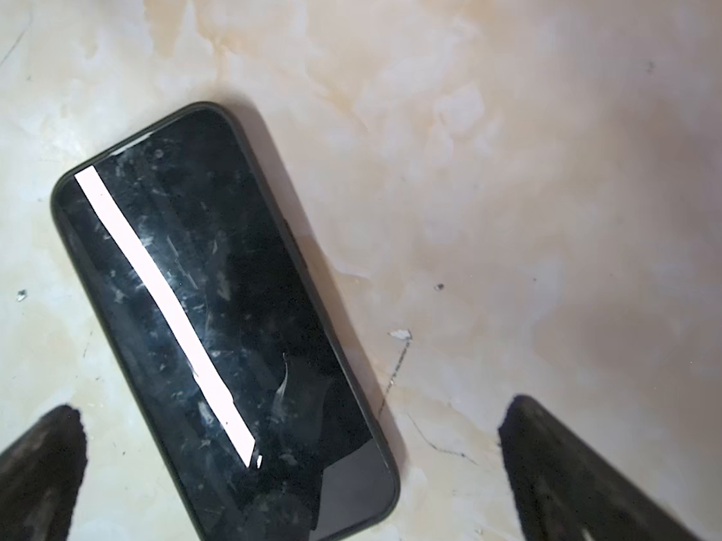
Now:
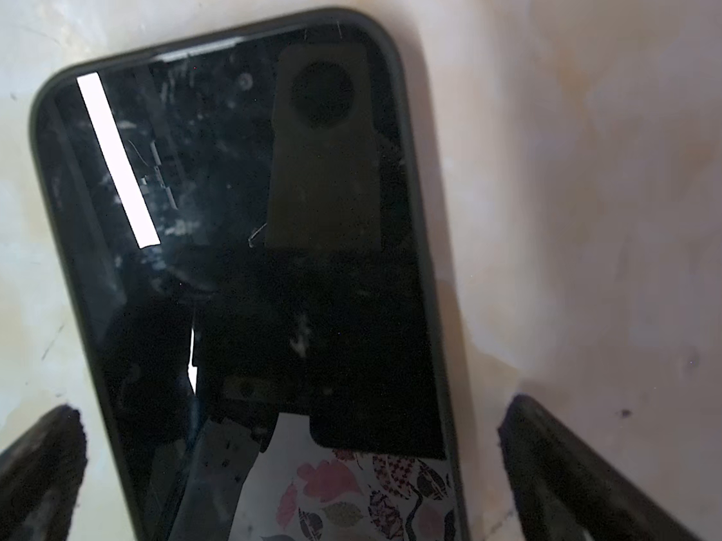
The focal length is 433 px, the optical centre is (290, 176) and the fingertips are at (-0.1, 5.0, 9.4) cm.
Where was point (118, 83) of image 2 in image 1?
[95, 172]
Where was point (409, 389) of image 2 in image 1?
[295, 303]
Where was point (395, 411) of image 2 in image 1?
[289, 315]
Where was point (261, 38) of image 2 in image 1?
[161, 128]
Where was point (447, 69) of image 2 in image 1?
[273, 114]
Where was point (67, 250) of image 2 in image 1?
[84, 275]
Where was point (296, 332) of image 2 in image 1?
[220, 285]
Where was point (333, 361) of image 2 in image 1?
[246, 298]
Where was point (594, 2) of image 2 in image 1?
[340, 57]
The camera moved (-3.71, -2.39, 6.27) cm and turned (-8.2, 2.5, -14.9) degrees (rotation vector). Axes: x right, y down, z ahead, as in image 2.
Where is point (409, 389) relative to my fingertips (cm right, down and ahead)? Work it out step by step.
In image 1: (295, 303)
Lens distortion: small
With the camera's turn undone = (295, 303) rotated by (8.2, -2.5, 14.9) degrees = (252, 234)
Disparity in x = 252 - 409 = -157 px
Pixels from centre = 252 - 290 = -38 px
Depth = (focal length × move right - pixels from centre × move ahead) / disparity = (433 × (-3.71) - (-38) × 6.27) / (-157) = (-1606.43 - (-238.26)) / (-157) = -1368.17 / (-157) = 8.7 cm
Right of the camera ≈ 2.4 cm
Down from the camera ≈ 4.0 cm
From the fingertips = (right, down, depth) - fingertips = (2.4, 4.0, 8.7) - (-0.1, 5.0, 9.4) = (2.5, -1.0, -0.7) cm
Is that point where the fingertips would close? maybe
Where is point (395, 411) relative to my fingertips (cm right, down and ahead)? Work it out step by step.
In image 1: (289, 315)
Lens distortion: small
With the camera's turn undone = (289, 315) rotated by (8.2, -2.5, 14.9) degrees = (244, 243)
Disparity in y = 243 - 411 = -168 px
Pixels from centre = 243 - 176 = 67 px
Depth = (focal length × move down - pixels from centre × move ahead) / disparity = (433 × (-2.39) - 67 × 6.27) / (-168) = (-1034.87 - 420.09) / (-168) = -1454.96 / (-168) = 8.7 cm
Right of the camera ≈ 2.1 cm
Down from the camera ≈ 4.4 cm
From the fingertips = (right, down, depth) - fingertips = (2.1, 4.4, 8.7) - (-0.1, 5.0, 9.4) = (2.2, -0.6, -0.7) cm
Is that point where the fingertips would close? maybe
